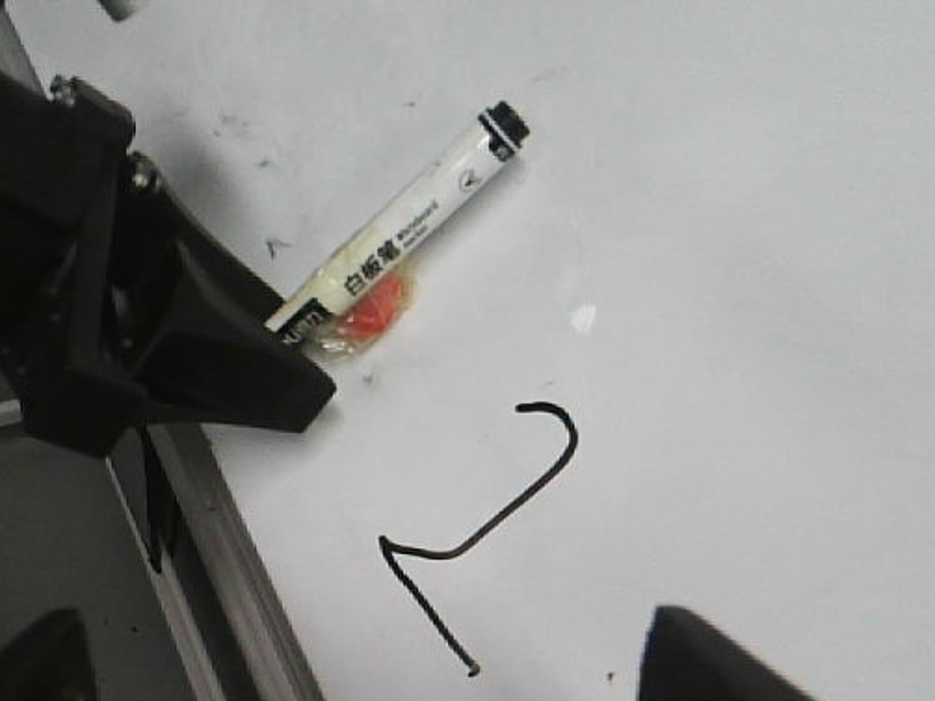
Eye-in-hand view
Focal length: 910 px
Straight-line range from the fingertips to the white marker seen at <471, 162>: 18.1 centimeters.
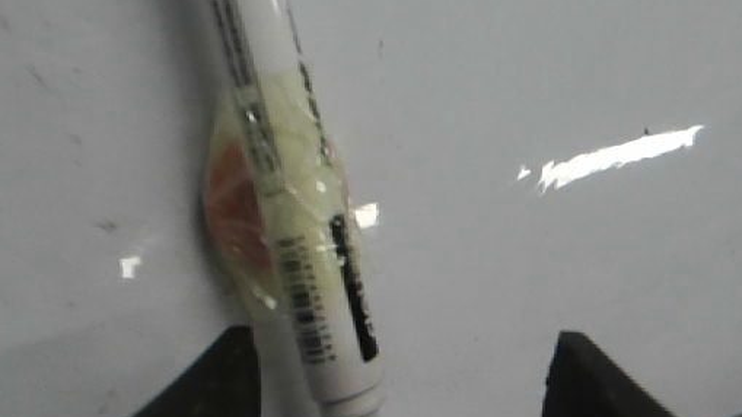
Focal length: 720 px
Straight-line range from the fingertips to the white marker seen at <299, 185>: 4.3 centimeters.
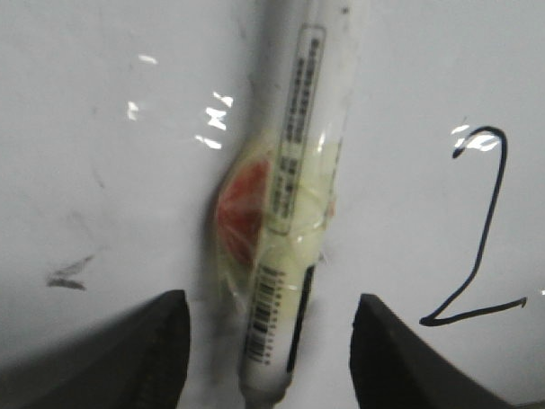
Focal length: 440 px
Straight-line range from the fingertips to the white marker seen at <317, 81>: 6.2 centimeters.
